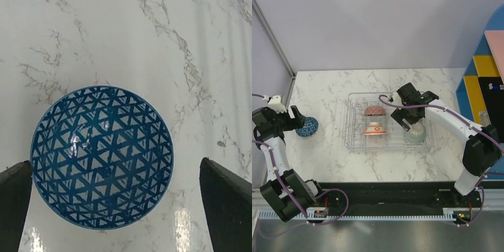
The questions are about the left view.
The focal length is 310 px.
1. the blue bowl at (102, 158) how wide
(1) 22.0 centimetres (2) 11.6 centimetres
2
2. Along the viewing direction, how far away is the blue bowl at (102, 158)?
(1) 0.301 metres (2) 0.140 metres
1
